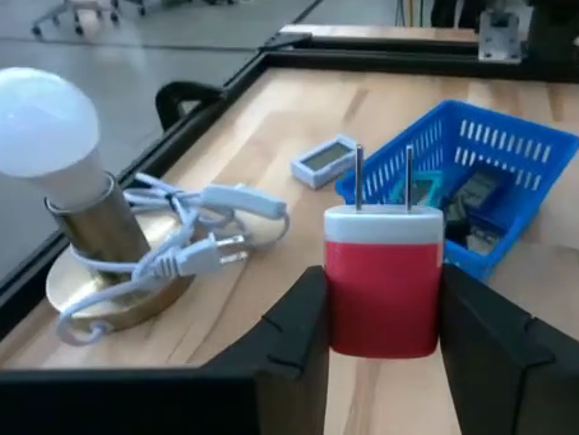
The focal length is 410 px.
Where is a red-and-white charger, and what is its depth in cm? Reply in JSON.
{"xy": [381, 282], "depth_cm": 9.2}
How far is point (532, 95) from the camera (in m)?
0.467
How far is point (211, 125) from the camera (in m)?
0.454
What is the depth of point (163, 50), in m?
3.140
